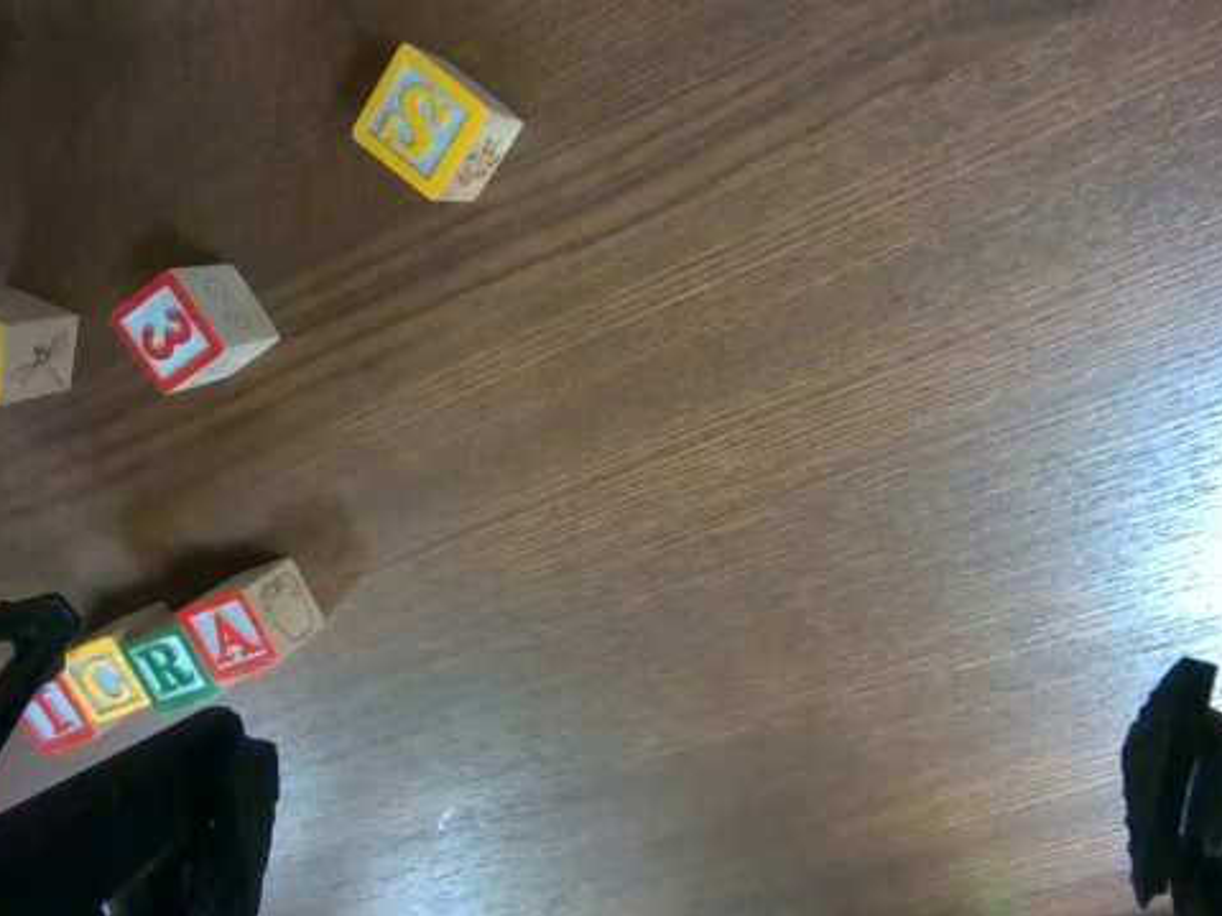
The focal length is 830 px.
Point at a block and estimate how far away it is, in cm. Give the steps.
Location: (434, 128)
Opposite edges: (402, 176), (468, 77)
Apparent size = sqrt((468 - 402)^2 + (176 - 77)^2) = 119 px
Actual size ≈ 3.3 cm
Depth = focal length * actual size / apparent size = 830 * 3.3 / 119 = 23.0 cm
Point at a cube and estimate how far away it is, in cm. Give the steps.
Location: (195, 327)
Opposite edges: (141, 361), (249, 289)
Apparent size = sqrt((249 - 141)^2 + (361 - 289)^2) = 130 px
Actual size ≈ 4.1 cm
Depth = focal length * actual size / apparent size = 830 * 4.1 / 130 = 26.2 cm
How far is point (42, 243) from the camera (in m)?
0.291
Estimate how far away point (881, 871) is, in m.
0.310
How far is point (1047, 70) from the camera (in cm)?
22.9
